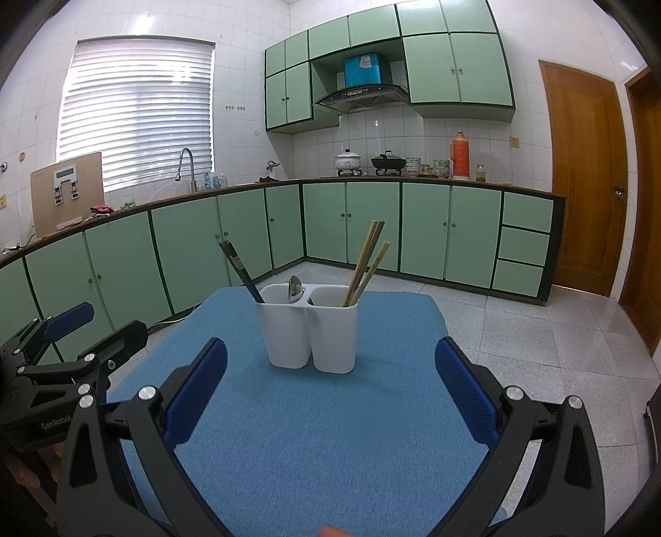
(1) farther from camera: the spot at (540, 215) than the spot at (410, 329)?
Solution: yes
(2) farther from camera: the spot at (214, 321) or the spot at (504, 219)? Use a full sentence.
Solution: Seen from the camera, of the spot at (214, 321) and the spot at (504, 219) the further one is the spot at (504, 219).
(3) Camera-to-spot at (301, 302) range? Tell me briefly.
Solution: The spot at (301, 302) sits 35.3 cm from the camera.
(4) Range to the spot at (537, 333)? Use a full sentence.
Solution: From the viewpoint of this photo, the spot at (537, 333) is 110.3 cm away.
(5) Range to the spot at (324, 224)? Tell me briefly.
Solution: The camera depth at the spot at (324, 224) is 220.3 cm.
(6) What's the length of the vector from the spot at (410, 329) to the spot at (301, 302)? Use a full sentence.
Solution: The Euclidean distance from the spot at (410, 329) to the spot at (301, 302) measures 24.3 cm.
